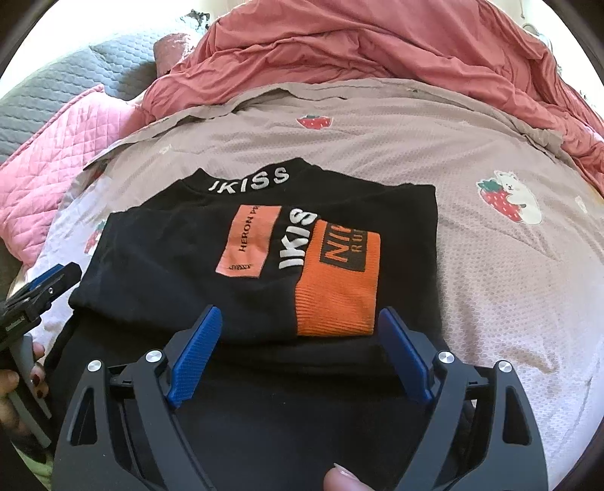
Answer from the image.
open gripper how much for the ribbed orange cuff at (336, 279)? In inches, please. 2.0
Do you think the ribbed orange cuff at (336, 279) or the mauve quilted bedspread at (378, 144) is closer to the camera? ribbed orange cuff
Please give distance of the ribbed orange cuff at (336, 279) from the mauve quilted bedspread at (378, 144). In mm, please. 215
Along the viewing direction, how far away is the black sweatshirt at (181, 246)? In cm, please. 18.8
